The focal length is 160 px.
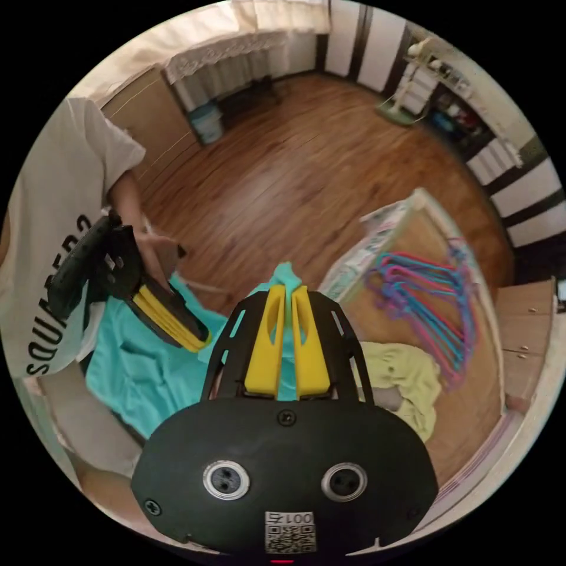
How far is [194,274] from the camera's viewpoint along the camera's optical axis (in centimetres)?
106.4

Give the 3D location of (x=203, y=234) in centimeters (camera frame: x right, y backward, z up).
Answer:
(-56.9, -105.1, 37.2)

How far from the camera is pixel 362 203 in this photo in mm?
984

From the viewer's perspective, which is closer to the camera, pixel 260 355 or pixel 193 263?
pixel 260 355

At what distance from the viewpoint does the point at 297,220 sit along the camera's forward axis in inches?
39.87

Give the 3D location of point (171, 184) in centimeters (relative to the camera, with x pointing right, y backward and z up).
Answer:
(-97.6, -106.0, 88.6)

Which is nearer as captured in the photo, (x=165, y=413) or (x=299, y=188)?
(x=165, y=413)

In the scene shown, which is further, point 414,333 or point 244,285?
point 244,285

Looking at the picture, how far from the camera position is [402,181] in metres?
0.963

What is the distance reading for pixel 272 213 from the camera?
1.022m

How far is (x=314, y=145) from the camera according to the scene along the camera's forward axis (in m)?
1.015

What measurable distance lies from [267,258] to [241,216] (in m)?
0.353

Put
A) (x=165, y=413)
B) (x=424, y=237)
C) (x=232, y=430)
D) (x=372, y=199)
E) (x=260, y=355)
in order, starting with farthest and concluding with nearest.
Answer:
1. (x=372, y=199)
2. (x=424, y=237)
3. (x=165, y=413)
4. (x=260, y=355)
5. (x=232, y=430)

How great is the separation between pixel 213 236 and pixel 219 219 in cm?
12.3

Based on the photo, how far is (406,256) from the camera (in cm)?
34.4

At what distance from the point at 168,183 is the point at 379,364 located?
1.799m

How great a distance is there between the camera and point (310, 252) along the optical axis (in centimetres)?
100.9

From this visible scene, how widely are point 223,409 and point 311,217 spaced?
109.9 cm

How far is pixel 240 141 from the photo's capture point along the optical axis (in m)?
1.040

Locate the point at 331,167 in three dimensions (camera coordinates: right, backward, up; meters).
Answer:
(0.345, -1.002, 0.884)

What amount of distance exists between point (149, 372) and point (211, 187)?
124.4 cm

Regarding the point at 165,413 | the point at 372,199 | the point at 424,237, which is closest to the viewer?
the point at 165,413

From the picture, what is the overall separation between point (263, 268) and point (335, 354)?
98.6 centimetres
